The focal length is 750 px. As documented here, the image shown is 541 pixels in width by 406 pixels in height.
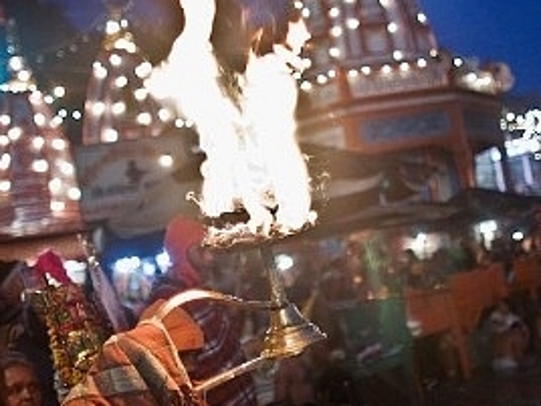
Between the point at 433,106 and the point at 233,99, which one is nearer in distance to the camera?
the point at 233,99

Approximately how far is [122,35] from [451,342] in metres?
20.0

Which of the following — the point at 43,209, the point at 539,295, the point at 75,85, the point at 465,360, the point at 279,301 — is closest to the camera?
the point at 279,301

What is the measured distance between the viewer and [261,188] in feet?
11.1

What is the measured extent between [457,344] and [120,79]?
61.2 ft

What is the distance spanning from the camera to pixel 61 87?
37818mm

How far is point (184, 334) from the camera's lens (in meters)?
3.21

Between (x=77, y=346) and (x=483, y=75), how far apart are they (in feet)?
88.9

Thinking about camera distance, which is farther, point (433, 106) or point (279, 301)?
point (433, 106)

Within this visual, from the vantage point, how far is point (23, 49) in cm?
4220

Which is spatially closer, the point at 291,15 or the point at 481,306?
the point at 481,306

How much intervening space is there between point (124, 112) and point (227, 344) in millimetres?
24201

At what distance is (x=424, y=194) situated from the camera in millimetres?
26818

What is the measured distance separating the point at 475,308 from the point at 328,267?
14.7ft

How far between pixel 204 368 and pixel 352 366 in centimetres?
665

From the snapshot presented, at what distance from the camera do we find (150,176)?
18.7 meters

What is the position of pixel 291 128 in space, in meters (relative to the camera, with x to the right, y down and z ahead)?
(0.11, -0.38, 3.88)

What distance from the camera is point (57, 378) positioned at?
3512 millimetres

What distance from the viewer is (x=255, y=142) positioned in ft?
12.2

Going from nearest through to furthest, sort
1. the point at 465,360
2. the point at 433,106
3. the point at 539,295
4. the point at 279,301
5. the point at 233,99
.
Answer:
the point at 279,301, the point at 233,99, the point at 465,360, the point at 539,295, the point at 433,106

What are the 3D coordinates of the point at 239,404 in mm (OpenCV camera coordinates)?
(-191, 1274, 4804)

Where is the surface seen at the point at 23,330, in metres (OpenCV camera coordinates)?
(-1.69, 0.87, 5.37)

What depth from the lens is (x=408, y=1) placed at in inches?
1107
